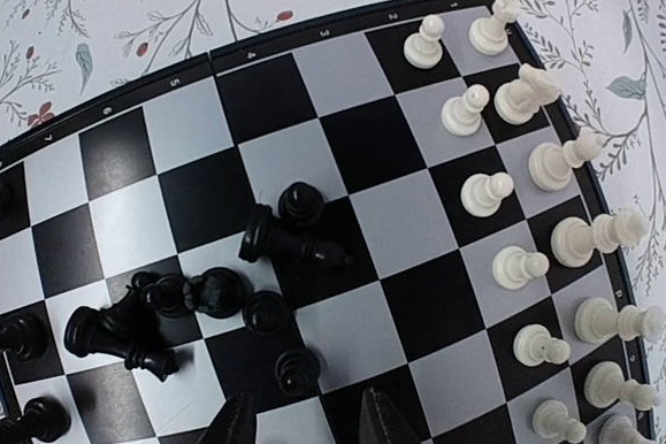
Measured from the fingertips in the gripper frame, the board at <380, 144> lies 1 in right, 2 in up and 3 in forward.
